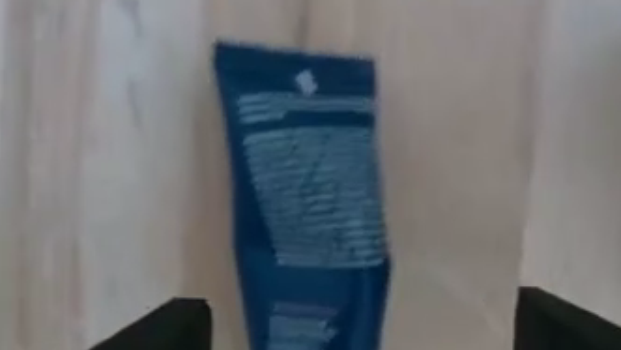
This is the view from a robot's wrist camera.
**Question:** How far is the dark blue tube at [300, 236] from where the picture was taken in mm? Answer in a sentence.
**Answer:** Its depth is about 136 millimeters.

**Question:** how about the spot at [346, 32], is it farther than 200 millimeters from the camera
**Answer:** no

**Question:** Between the spot at [298, 219] and the spot at [315, 38], which is nearer the lens? Answer in a sentence.
**Answer:** It's the spot at [298, 219].

**Question:** Would you say the spot at [232, 146] lies more than 100 millimeters from where the camera is?
**Answer:** yes

**Question:** So how far away from us is the spot at [81, 341] in this picture in mm? Answer in a sentence.
**Answer:** The camera is 156 millimeters from the spot at [81, 341].

